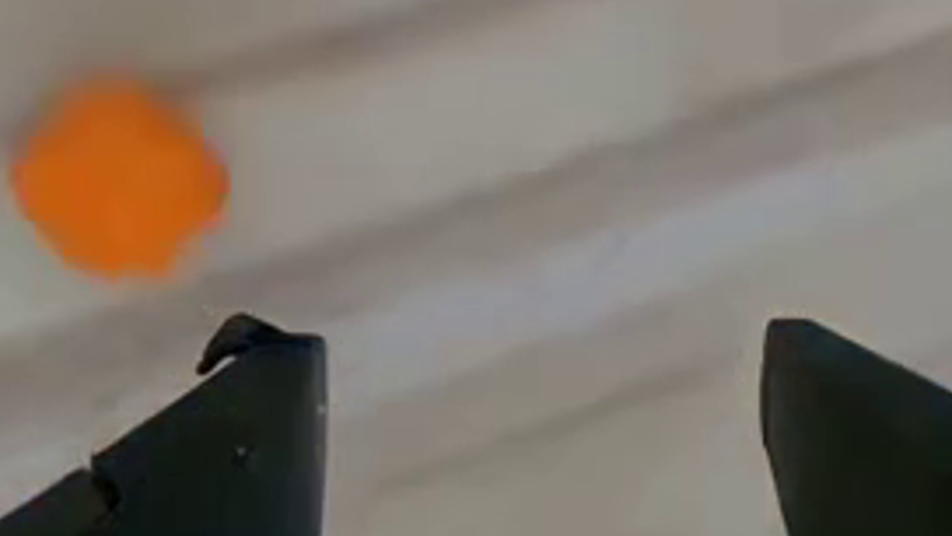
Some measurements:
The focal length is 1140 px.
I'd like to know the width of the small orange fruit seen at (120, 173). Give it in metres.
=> 0.039 m
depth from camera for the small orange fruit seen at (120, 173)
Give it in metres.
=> 0.225 m
